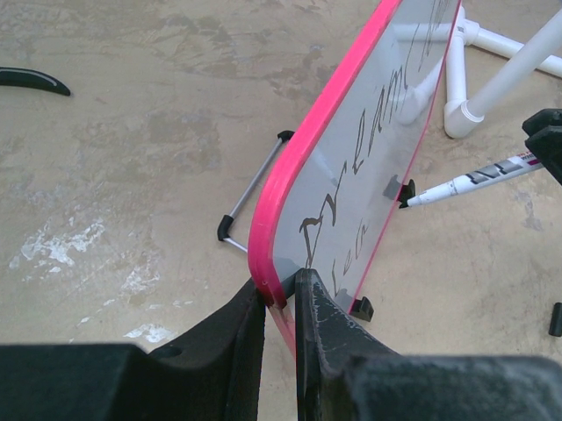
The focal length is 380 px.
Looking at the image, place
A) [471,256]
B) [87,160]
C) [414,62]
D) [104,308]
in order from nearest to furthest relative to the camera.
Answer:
[414,62]
[104,308]
[87,160]
[471,256]

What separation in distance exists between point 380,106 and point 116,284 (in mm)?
282

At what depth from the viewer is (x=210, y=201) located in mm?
394

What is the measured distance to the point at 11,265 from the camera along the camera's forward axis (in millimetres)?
338

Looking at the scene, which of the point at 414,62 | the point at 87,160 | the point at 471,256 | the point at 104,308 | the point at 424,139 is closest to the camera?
the point at 414,62

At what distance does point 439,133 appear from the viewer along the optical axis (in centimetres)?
49.0

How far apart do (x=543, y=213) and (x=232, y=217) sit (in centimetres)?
40.4

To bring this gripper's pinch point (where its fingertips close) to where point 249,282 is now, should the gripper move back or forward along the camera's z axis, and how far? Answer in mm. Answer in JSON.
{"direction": "back", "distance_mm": 25}

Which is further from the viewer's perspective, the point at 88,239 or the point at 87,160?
the point at 87,160

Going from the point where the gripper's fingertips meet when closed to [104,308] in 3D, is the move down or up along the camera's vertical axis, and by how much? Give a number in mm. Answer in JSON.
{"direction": "down", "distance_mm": 60}

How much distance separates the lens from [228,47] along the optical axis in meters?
0.48

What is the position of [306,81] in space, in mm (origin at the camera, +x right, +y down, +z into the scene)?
(33, -165, 482)

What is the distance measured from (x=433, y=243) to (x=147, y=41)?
1.353ft

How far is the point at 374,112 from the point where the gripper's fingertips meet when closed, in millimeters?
86

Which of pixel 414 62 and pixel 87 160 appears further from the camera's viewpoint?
pixel 87 160

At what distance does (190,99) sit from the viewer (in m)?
0.44

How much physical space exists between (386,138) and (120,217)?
266mm

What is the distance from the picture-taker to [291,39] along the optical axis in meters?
0.51

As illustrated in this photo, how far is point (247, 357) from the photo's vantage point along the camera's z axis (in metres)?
0.08

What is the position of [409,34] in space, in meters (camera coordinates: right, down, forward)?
(0.066, -0.090, 0.188)

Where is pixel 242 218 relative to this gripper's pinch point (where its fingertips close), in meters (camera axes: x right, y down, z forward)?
(-0.041, -0.017, 0.245)

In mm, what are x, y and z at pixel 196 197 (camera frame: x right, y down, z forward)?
(-86, -13, 392)

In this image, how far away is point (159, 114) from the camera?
1.389 ft

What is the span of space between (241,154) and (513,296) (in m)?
0.35

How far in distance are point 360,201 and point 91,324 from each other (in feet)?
0.85

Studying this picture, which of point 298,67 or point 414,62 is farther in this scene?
point 298,67

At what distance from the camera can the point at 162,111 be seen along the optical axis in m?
0.42
